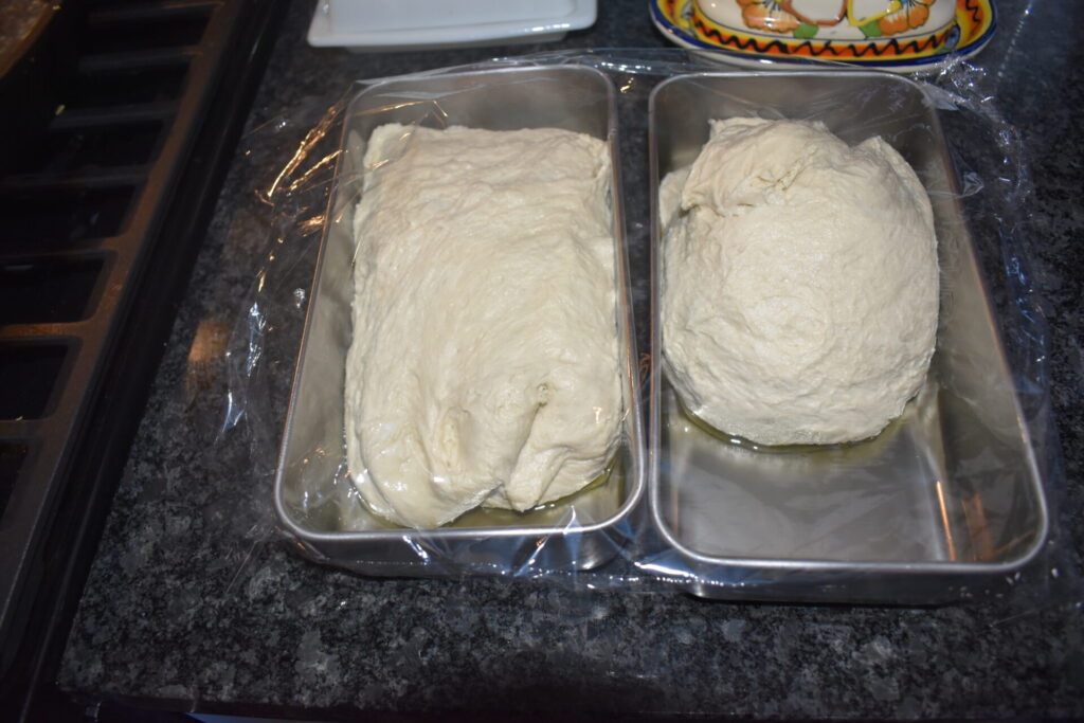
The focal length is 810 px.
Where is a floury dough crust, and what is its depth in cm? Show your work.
Position in the image: (483, 320)
Edge pixels: (463, 511), (495, 131)
Size in the image = √((495 - 463)² + (511 - 131)²) = 381 px
True size ≈ 15.8 cm
Distance = focal length × true size / size in the image = 810 × 15.8 / 381 = 33.6 cm
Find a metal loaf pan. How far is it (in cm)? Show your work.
Position in the image: (888, 481)
Edge pixels: (806, 73), (879, 601)
Size in the image = √((879 - 806)² + (601 - 73)²) = 533 px
True size ≈ 22.0 cm
Distance = focal length × true size / size in the image = 810 × 22.0 / 533 = 33.4 cm
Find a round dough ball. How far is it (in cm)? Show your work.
Position in the image: (797, 284)
Edge pixels: (780, 122), (810, 440)
Size in the image = √((810 - 780)² + (440 - 122)²) = 319 px
True size ≈ 13.0 cm
Distance = focal length × true size / size in the image = 810 × 13.0 / 319 = 33.0 cm
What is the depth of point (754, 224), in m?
0.330
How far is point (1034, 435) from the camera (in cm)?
30.5
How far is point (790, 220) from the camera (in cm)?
32.7
